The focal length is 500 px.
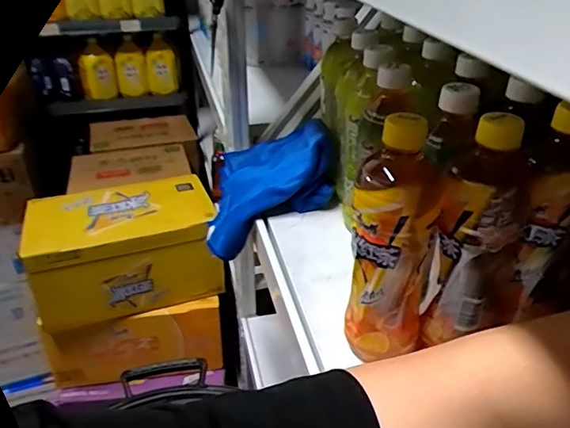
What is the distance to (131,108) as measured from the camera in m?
1.589

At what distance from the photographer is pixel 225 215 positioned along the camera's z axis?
0.662m

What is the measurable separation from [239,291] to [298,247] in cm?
48.0

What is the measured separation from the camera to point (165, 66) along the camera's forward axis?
5.257 feet

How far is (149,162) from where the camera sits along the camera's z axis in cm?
135.8

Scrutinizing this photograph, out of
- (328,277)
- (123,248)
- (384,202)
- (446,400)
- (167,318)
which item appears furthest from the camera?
(167,318)

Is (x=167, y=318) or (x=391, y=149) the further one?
(x=167, y=318)

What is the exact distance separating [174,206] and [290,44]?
47.8cm

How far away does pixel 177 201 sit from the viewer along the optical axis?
3.802 feet

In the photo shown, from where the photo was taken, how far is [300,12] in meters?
1.177

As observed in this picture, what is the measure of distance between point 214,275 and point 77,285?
28.7 cm

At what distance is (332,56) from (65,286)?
72.5 centimetres

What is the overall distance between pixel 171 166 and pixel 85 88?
0.464m

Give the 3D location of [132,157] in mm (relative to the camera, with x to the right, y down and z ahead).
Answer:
(-410, -152, 1351)

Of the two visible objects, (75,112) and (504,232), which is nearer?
(504,232)

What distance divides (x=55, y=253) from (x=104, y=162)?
0.421 m

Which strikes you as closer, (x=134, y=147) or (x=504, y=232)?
(x=504, y=232)

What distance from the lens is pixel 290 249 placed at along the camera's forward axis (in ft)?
1.957

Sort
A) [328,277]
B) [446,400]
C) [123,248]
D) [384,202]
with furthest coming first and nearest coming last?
[123,248] → [328,277] → [384,202] → [446,400]

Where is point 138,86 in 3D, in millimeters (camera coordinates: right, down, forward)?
(-490, -424, 1676)

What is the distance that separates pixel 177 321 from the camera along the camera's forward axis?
3.834ft

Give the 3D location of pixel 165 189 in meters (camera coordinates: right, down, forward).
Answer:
(-0.286, -0.058, 1.196)

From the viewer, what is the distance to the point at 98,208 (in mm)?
1115
